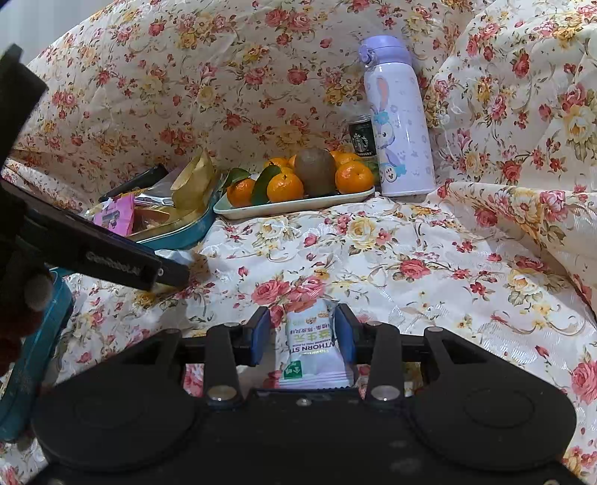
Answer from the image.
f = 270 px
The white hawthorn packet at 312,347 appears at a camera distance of 11.9 cm.
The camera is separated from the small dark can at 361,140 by 33.6 cm.
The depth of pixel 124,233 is 28.4 cm.
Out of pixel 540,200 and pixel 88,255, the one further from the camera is pixel 540,200.
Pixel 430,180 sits 27.2 cm from the camera.
